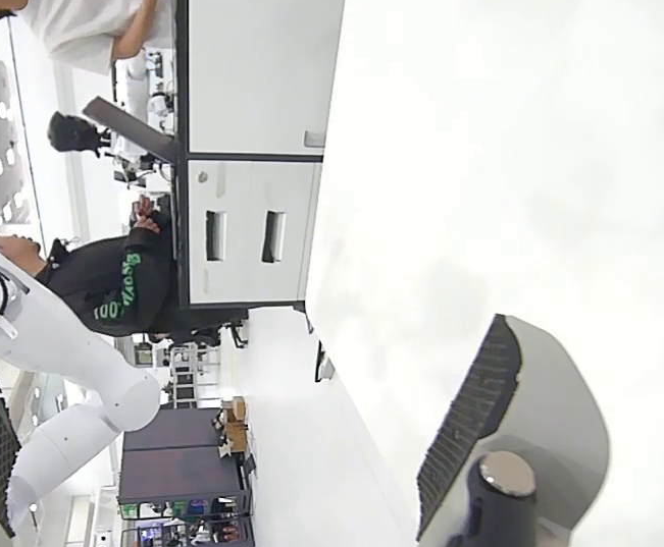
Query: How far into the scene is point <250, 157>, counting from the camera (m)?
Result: Roughly 1.020 m from the viewpoint.
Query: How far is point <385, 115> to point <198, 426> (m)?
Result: 5.797 m or so.
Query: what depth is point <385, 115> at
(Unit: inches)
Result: I'd say 23.5 in.
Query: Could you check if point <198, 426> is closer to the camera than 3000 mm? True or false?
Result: false
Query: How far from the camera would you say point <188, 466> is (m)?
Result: Looks like 5.388 m.
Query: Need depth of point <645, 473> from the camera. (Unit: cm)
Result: 27.5 cm from the camera.
